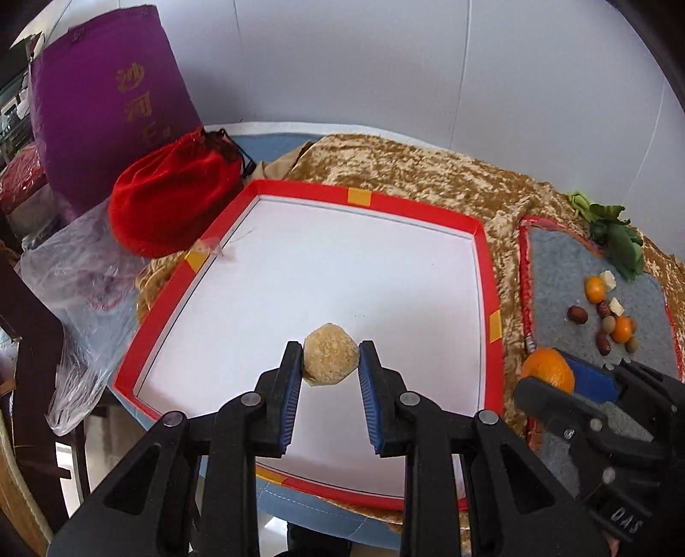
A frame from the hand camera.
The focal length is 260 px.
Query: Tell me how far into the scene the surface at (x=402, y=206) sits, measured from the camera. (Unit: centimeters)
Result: About 26.6 cm.
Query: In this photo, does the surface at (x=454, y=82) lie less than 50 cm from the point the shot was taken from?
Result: Yes.
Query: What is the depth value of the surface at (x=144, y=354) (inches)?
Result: About 6.5 in.
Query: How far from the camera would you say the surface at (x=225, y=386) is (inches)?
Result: About 6.7 in.
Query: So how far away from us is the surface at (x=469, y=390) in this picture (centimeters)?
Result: About 16.7 cm.
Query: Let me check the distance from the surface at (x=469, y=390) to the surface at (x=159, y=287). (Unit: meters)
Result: About 0.271 m.
